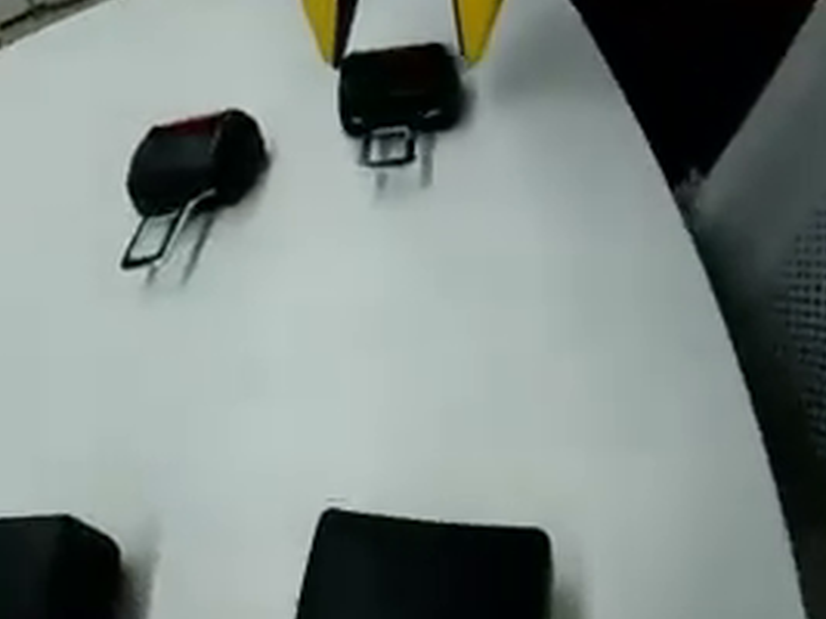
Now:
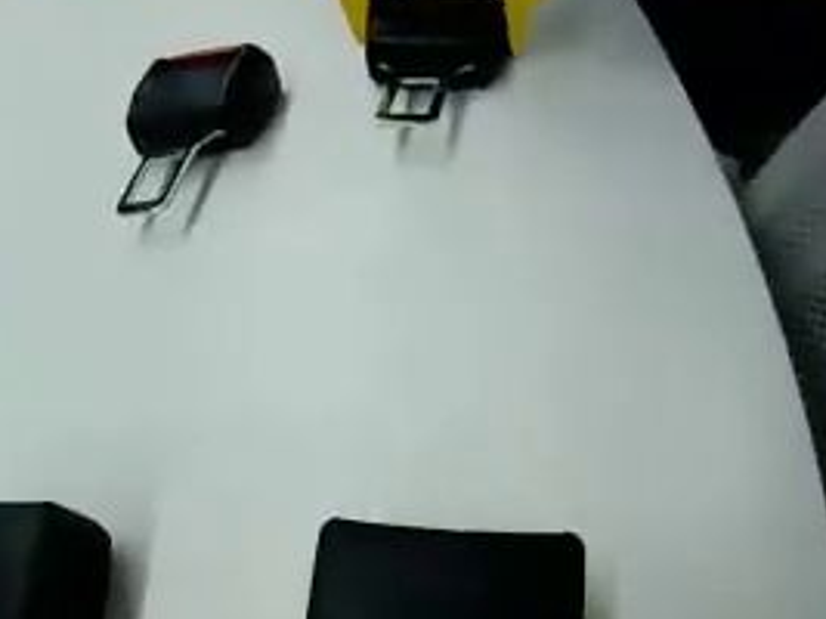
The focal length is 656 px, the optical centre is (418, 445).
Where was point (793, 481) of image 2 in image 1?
[747, 469]
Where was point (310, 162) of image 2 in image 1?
[296, 213]
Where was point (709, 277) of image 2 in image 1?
[662, 288]
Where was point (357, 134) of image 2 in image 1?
[337, 184]
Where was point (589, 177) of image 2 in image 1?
[547, 207]
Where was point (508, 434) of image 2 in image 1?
[474, 443]
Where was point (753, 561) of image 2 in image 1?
[710, 545]
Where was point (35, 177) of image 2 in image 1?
[46, 237]
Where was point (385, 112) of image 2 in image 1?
[362, 162]
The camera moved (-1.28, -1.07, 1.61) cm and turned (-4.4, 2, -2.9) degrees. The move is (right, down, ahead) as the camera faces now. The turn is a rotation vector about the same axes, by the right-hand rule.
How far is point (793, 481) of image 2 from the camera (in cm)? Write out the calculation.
In image 1: (747, 469)
Lens distortion: too large to triangulate
Depth ≈ 14.7 cm
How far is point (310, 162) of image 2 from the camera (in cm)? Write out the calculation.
In image 1: (296, 213)
Lens distortion: too large to triangulate
Depth ≈ 20.7 cm
